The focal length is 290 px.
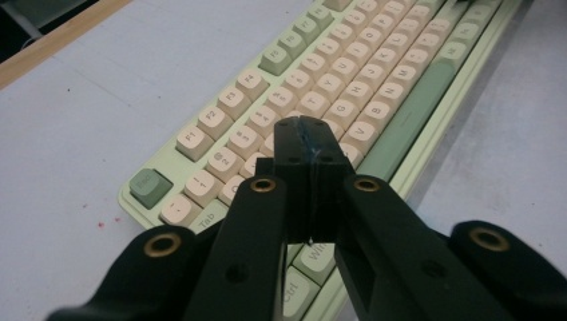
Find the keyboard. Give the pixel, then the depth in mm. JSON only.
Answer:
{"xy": [375, 94], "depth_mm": 192}

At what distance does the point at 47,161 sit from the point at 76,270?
0.361 feet

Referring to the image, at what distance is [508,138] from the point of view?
0.616 feet

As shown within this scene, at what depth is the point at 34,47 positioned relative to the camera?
0.365 meters

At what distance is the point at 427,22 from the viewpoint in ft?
0.718

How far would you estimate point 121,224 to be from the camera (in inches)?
7.79

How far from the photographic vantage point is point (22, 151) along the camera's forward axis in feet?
0.818

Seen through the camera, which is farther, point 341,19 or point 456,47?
point 341,19

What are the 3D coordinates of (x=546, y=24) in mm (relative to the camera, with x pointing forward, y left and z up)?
(236, -216, 111)

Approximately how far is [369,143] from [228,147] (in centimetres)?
8.6

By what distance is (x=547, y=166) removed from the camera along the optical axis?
174mm

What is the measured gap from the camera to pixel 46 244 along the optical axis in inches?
7.79

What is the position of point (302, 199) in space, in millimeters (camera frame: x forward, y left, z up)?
(86, -6, -12)

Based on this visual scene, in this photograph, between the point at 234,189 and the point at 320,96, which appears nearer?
the point at 234,189

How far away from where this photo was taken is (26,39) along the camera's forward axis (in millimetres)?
1257

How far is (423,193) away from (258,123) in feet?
0.361

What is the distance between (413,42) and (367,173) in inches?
4.69

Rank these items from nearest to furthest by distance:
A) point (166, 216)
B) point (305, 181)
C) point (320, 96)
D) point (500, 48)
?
point (305, 181), point (166, 216), point (320, 96), point (500, 48)
